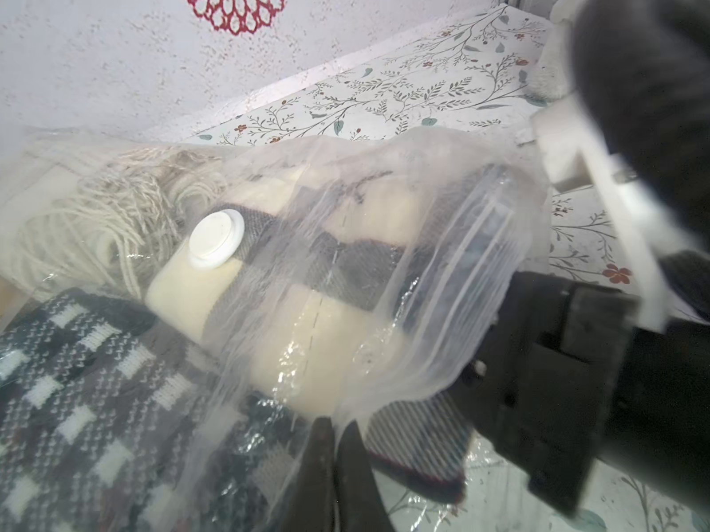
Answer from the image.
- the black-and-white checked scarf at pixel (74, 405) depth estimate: 15.0 cm.
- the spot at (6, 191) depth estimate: 29.3 cm.
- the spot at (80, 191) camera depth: 27.6 cm.
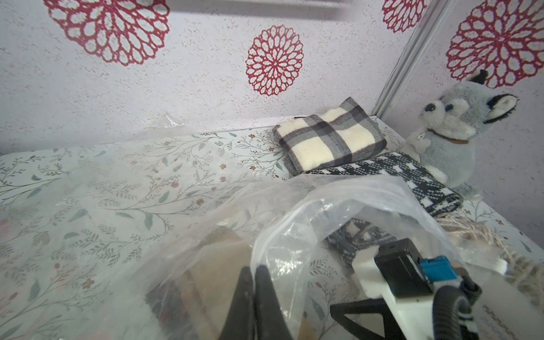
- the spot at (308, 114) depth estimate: 67.1 cm.
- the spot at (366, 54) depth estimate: 58.1 cm.
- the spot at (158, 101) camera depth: 49.3 cm.
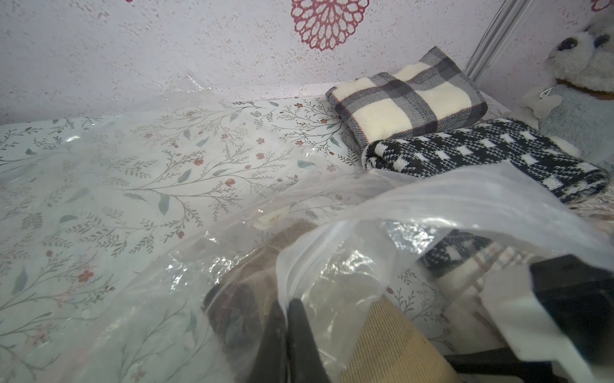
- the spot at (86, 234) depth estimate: 27.7 cm.
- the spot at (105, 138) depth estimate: 39.1 cm.
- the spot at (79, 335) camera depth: 21.0 cm.
